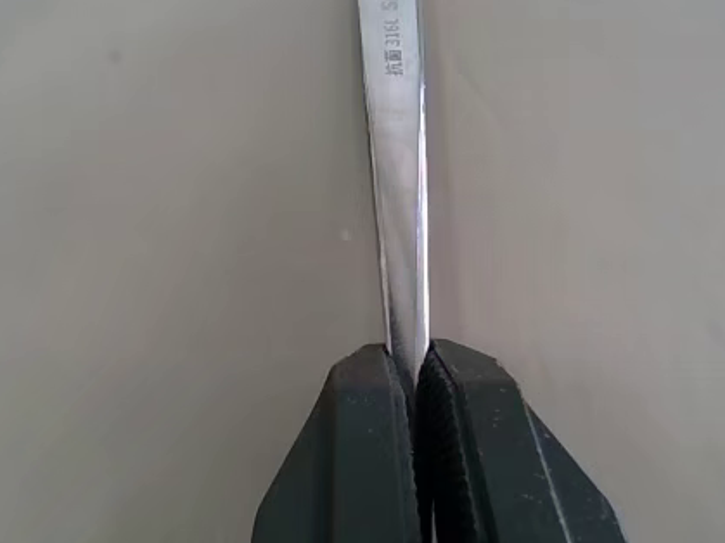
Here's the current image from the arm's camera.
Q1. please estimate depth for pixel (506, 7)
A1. 12.2 cm.

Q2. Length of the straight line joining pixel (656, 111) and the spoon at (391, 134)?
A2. 4.5 cm.

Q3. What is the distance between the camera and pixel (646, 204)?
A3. 11.0 cm.

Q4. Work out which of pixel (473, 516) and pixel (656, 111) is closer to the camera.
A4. Pixel (473, 516).

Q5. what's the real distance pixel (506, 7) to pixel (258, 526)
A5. 9.8 cm.

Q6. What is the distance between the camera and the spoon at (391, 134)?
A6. 11.4 cm.

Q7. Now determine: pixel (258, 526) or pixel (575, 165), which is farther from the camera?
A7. Pixel (575, 165).

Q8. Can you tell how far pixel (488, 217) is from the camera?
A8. 10.9 cm.

